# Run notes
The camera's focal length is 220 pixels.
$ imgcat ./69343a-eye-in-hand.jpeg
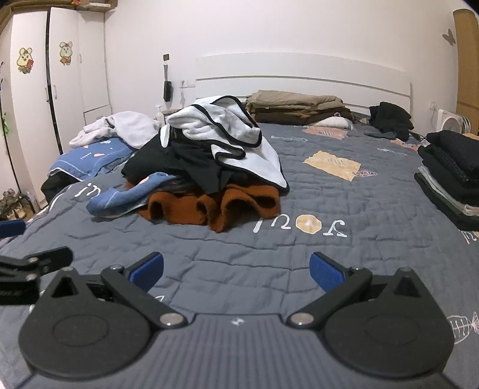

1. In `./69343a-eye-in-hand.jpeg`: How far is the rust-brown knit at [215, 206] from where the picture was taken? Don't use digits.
forty-five centimetres
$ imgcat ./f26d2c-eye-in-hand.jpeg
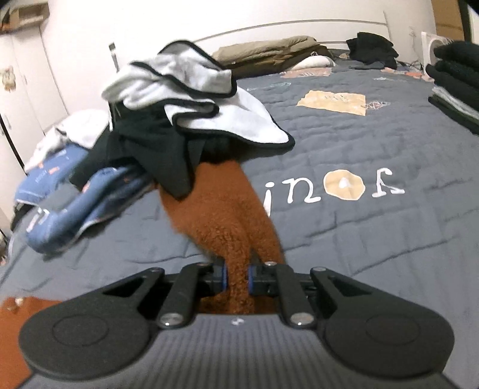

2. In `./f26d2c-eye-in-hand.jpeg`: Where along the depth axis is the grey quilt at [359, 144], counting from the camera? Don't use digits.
thirty-four centimetres
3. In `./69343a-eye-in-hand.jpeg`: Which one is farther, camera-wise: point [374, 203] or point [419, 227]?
point [374, 203]
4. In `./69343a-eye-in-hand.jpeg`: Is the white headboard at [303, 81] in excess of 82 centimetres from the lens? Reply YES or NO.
YES
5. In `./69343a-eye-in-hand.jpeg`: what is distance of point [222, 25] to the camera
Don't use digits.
one hundred thirty-eight centimetres
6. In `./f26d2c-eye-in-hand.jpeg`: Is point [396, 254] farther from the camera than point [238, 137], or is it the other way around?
point [238, 137]
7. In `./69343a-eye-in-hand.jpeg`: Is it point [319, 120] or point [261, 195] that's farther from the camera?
point [319, 120]
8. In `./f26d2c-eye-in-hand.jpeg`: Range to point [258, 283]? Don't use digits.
nine centimetres
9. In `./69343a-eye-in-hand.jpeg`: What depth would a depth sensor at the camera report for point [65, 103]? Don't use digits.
one hundred forty-three centimetres
